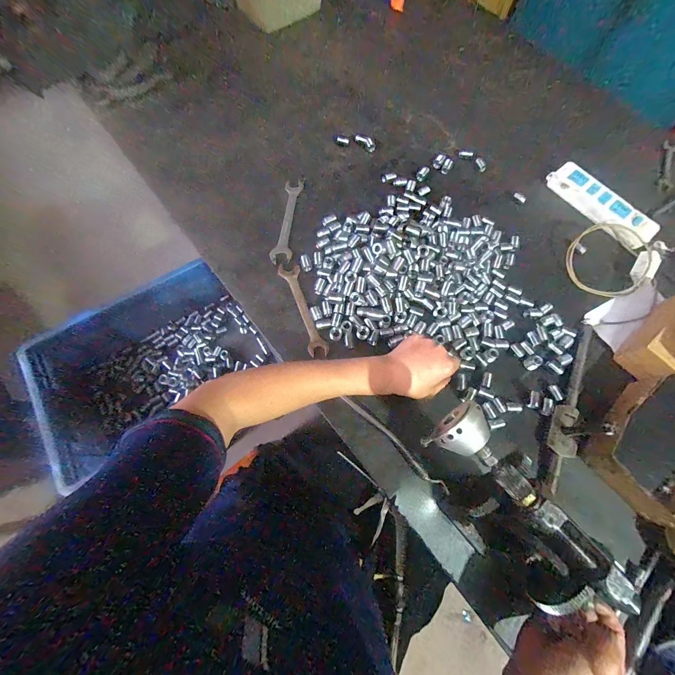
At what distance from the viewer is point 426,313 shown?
486 millimetres

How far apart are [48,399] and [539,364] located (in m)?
0.878

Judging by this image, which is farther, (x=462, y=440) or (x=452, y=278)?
(x=452, y=278)

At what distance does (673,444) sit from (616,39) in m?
0.653

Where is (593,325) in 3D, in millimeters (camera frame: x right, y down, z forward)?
(442, -22, 509)

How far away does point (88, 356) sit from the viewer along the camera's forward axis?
0.613 meters

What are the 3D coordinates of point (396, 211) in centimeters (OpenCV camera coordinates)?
(11.0, -23.8, 55.5)

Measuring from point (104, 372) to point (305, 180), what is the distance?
0.592 m

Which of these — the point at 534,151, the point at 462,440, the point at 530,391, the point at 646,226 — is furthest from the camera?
the point at 534,151

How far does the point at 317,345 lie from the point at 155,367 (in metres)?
0.425

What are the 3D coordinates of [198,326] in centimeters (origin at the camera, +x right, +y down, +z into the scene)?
(-33.3, -2.6, 70.6)

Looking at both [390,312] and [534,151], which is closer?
[390,312]

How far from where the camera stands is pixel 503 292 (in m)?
0.509

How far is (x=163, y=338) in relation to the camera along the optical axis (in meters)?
0.690

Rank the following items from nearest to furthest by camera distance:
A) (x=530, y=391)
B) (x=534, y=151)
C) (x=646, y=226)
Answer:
(x=530, y=391) → (x=646, y=226) → (x=534, y=151)

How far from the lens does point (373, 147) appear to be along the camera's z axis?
24.22 inches

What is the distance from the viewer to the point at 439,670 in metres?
0.877

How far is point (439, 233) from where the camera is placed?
0.525 meters

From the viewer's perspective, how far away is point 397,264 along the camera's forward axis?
475 millimetres

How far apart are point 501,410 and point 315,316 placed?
31.6 cm

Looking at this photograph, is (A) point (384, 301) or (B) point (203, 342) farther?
(B) point (203, 342)

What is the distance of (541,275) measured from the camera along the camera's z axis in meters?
0.613

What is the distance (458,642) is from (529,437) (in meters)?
0.901
